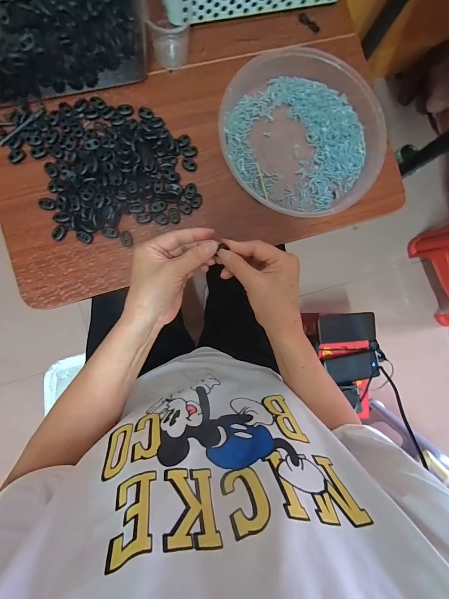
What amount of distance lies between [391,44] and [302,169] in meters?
0.901

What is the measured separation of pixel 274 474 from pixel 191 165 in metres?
0.382

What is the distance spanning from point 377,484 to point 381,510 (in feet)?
0.079

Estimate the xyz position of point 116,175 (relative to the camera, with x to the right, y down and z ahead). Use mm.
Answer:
(-144, -166, 377)

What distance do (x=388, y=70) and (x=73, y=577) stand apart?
148.4cm

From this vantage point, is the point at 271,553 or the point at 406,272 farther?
the point at 406,272

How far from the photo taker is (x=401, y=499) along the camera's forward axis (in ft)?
0.722

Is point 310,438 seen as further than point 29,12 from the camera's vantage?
No

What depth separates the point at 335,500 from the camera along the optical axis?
0.217m

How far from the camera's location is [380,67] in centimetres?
96.2

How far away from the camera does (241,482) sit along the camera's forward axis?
221mm

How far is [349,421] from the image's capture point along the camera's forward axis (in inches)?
13.83

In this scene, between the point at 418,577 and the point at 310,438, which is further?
the point at 310,438

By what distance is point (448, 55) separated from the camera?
89.7cm

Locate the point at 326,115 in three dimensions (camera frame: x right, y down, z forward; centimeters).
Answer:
(15.2, -27.4, 41.9)

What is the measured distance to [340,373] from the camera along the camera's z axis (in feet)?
2.379

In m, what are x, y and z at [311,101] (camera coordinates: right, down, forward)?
(0.130, -0.296, 0.420)

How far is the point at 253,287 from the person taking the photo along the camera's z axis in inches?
12.06

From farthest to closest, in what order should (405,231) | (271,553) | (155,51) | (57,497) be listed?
(405,231) > (155,51) > (57,497) > (271,553)

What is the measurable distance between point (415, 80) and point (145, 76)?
109.7 centimetres

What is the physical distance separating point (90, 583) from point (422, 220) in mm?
1235

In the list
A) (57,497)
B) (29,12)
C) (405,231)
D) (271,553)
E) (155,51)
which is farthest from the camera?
(405,231)

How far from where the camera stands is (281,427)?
277 mm
